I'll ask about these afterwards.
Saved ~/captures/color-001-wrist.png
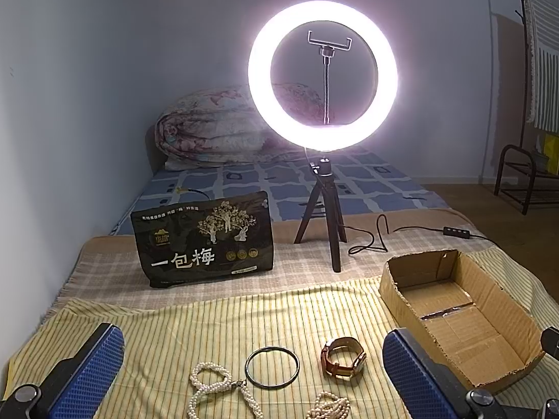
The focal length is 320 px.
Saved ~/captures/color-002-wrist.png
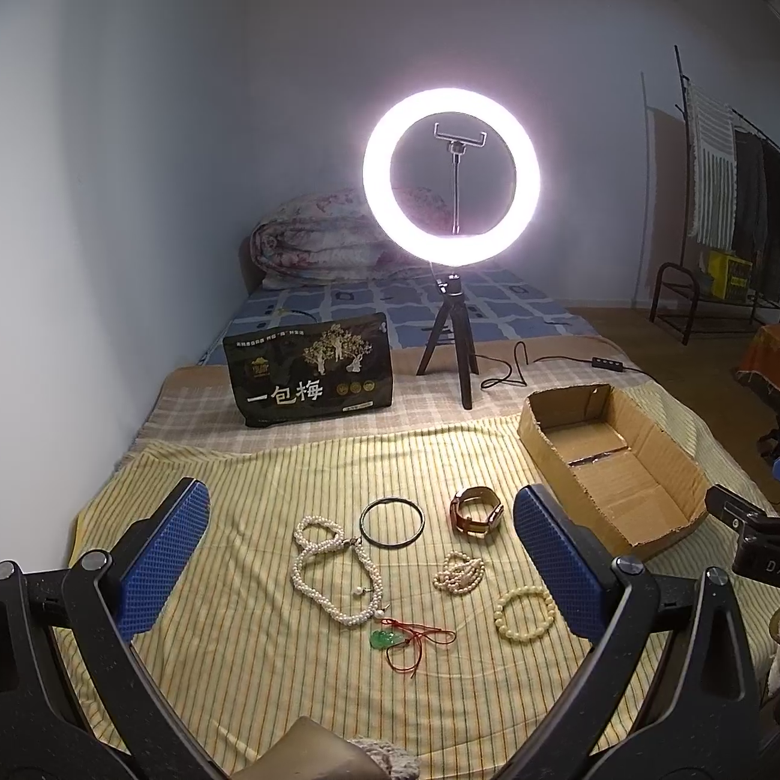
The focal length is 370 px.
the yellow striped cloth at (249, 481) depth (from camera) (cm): 44.5
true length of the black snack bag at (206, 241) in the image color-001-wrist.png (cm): 24.0
